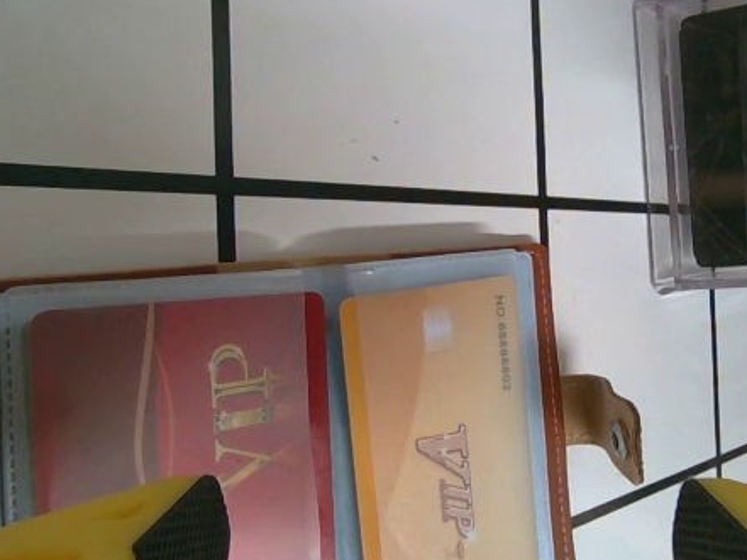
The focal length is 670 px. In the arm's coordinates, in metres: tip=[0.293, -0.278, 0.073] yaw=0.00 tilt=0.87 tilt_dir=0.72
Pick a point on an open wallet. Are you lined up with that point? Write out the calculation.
Open wallet: pixel (559, 498)
Spot straight below the gripper: (276, 450)
Error right in the image ~ 0.090 m
Error up in the image ~ -0.026 m
Image right, in the arm's axes = (cos(yaw), sin(yaw)) = (cos(0.00), sin(0.00)) = (1.000, 0.000)
Image up, in the arm's axes = (-sin(yaw), cos(yaw)) = (0.000, 1.000)
Move = error right * image right + error up * image up = 0.090 * (1.000, 0.000) + (-0.026) * (0.000, 1.000) = (0.090, -0.026) m
New position = tip + move = (0.293, -0.278) + (0.090, -0.026) = (0.383, -0.304) m
Distance to move = sqrt(0.090**2 + (-0.026)**2) = 0.094 m
Lined up (within 0.02 m)? 0.094 >= 0.02, so no
